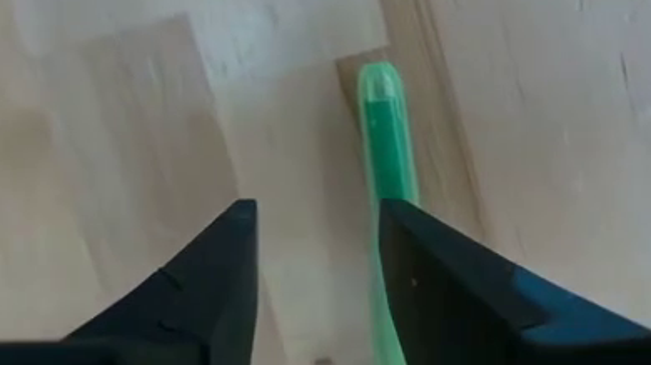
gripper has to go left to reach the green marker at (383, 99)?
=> No.
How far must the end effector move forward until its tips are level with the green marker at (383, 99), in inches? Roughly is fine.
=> About 1 inch.
